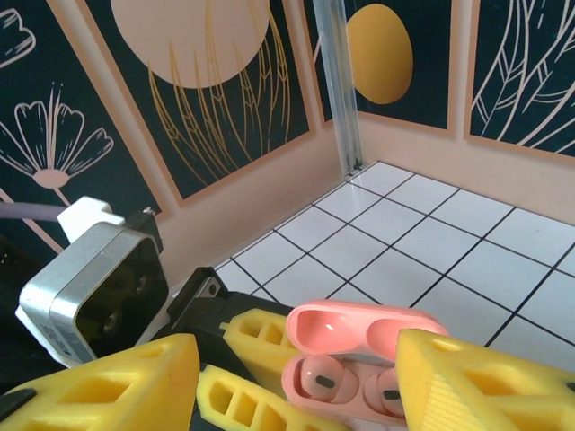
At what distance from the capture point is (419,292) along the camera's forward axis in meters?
0.506

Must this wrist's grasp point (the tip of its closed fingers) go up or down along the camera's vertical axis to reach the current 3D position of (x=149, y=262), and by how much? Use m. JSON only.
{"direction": "up", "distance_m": 0.018}

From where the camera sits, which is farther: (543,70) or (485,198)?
(485,198)

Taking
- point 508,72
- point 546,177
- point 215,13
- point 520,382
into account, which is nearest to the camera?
point 520,382

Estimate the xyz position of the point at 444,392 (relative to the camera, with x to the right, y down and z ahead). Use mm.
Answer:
(29, 32, 65)

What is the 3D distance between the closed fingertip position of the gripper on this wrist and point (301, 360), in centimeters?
4.9

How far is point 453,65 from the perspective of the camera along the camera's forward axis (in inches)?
21.84

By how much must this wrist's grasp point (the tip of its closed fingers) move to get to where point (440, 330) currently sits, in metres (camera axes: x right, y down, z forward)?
(0.050, 0.003, 0.027)

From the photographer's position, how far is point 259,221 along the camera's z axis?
2.529 ft

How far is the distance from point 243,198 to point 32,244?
36.3cm

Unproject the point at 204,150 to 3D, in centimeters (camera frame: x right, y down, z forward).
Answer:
(-15.0, -12.5, 64.2)

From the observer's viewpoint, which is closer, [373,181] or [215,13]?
[215,13]

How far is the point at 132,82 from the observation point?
53.3 centimetres

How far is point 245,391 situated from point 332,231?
529 mm

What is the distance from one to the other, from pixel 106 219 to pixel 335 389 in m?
0.114

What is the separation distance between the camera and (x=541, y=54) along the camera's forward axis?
0.455 meters

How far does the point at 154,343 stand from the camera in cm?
8.3

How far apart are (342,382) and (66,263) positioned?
4.06 inches

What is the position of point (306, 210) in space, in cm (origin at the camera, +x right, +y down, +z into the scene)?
(4.0, -1.8, 72.6)

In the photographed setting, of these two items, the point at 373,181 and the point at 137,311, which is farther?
the point at 373,181

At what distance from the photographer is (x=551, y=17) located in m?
0.428

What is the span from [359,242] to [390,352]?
0.496 metres

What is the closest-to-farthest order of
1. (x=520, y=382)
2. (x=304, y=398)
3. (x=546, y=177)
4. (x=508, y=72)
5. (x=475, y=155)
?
(x=520, y=382)
(x=304, y=398)
(x=508, y=72)
(x=546, y=177)
(x=475, y=155)

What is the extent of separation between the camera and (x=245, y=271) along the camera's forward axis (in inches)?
24.60

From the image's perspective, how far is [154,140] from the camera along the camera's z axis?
1.914ft

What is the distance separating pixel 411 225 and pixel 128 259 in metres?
0.564

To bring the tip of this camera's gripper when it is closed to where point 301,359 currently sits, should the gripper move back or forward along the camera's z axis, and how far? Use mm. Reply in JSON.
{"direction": "forward", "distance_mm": 45}
